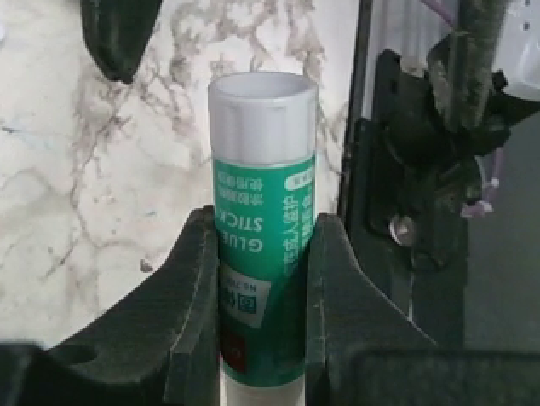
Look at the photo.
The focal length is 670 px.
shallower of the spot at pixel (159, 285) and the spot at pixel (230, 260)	The spot at pixel (159, 285).
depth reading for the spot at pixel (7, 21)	453 millimeters.
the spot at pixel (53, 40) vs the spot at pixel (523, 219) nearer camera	The spot at pixel (53, 40).
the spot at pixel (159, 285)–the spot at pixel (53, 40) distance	407 millimeters.
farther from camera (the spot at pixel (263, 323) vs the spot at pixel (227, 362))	The spot at pixel (263, 323).
